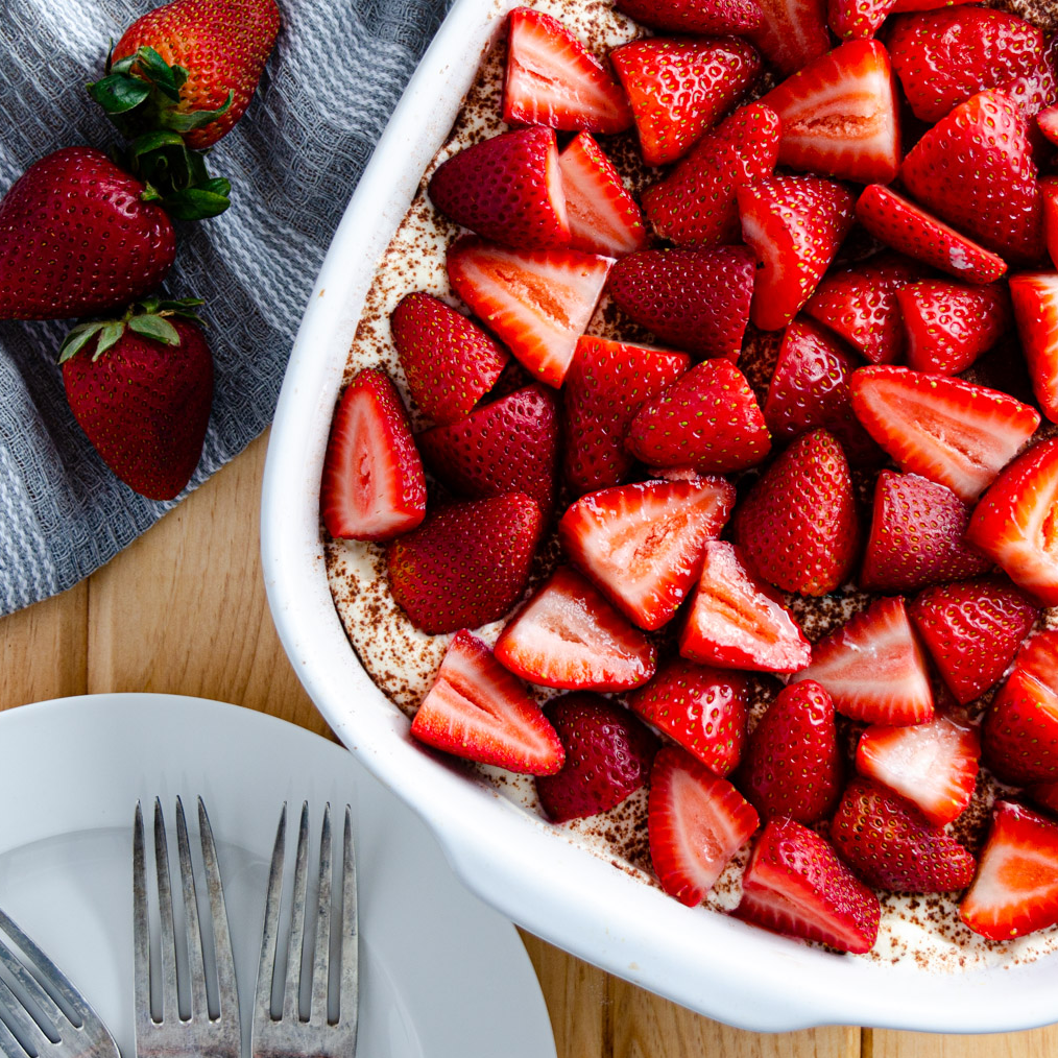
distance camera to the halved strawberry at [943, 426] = 311 millimeters.
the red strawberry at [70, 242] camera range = 326 millimeters.
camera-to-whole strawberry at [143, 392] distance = 334 millimeters.
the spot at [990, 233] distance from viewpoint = 313 millimeters.
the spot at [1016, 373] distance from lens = 324 millimeters.
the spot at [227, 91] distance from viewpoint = 336 millimeters.
